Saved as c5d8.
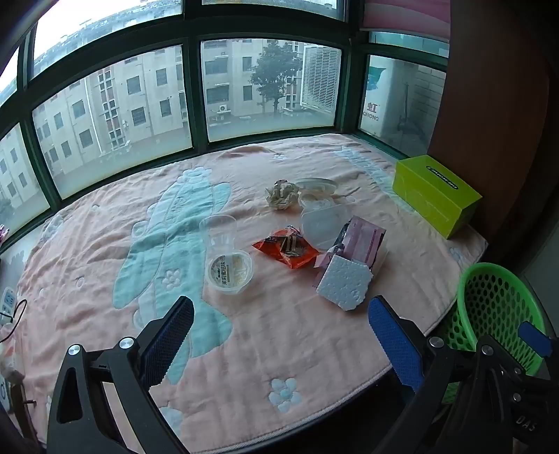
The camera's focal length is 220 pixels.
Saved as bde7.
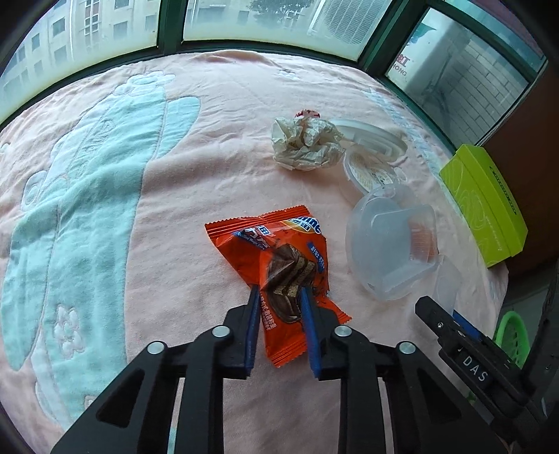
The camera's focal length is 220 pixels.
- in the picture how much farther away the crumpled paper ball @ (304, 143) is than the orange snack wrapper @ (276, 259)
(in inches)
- 2.3 inches
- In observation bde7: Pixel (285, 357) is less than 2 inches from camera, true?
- no
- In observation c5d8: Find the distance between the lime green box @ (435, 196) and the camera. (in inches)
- 14.5 inches
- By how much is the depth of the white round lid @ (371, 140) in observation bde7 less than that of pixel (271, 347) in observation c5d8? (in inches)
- 2.5 inches
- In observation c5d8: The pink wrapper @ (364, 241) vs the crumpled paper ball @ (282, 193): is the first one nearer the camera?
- yes
